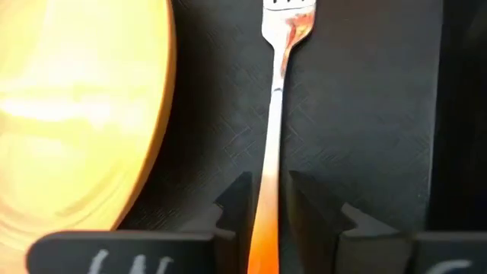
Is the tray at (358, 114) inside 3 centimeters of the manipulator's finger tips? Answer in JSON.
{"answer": false}
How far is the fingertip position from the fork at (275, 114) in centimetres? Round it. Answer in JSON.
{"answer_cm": 3}
